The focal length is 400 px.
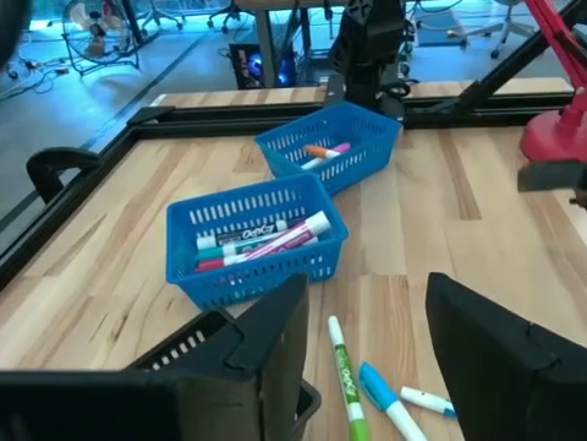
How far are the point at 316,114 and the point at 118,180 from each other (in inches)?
11.28

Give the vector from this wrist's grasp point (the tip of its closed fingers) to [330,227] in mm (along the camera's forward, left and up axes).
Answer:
(248, -13, 14)

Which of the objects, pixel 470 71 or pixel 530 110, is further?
pixel 470 71

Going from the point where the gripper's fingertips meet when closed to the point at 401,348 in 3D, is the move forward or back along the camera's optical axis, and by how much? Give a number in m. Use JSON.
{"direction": "forward", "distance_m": 0.197}

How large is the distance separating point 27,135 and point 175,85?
1153mm

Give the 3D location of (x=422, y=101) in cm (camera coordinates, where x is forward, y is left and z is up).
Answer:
(61.4, -20.6, 19.0)

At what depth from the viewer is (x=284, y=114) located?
0.659 metres

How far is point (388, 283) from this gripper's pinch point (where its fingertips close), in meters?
0.263

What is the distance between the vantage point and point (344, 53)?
548mm

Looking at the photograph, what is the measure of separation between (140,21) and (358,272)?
5.305 metres

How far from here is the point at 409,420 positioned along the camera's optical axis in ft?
0.830

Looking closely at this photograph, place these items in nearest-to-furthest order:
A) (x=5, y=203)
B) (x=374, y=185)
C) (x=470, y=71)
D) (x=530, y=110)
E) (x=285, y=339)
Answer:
(x=285, y=339), (x=374, y=185), (x=530, y=110), (x=5, y=203), (x=470, y=71)

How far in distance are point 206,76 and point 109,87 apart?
83.7 centimetres

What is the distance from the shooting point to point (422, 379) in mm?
283

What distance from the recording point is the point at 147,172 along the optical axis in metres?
0.579

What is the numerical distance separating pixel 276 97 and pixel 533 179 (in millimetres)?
546

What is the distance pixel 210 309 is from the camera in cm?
29.4

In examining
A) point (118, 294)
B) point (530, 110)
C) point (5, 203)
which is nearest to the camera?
point (118, 294)

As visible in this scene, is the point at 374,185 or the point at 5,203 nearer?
the point at 374,185

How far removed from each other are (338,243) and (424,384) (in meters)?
0.129

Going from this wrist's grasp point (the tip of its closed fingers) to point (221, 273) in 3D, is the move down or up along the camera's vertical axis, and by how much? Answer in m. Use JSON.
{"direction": "down", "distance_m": 0.023}

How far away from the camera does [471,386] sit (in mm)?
76

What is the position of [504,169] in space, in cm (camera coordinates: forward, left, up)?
(47.4, -26.6, 6.4)

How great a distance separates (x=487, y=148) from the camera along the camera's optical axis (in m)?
0.518

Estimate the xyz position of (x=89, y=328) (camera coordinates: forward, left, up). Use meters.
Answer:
(0.368, 0.179, -0.096)

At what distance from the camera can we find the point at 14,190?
2412 mm
